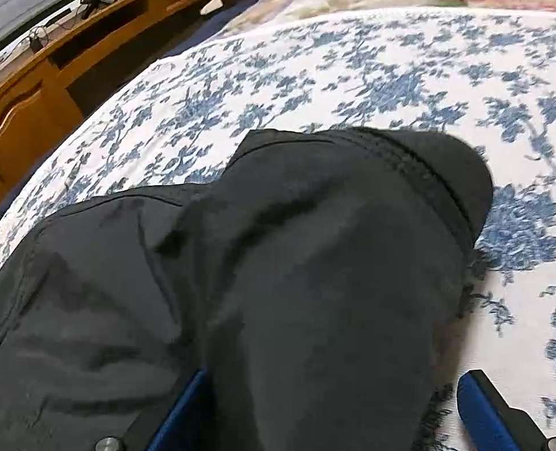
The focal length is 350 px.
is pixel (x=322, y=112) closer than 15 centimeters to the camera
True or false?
False
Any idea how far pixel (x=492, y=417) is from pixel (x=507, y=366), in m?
0.063 meters
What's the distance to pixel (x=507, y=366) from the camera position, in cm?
Estimated at 12.4 centimeters.
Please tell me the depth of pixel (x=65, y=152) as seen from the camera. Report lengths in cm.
Around 57.5 centimeters.
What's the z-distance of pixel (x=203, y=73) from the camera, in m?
0.554 meters, roughly.
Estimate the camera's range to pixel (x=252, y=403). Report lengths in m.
0.096 meters, roughly.
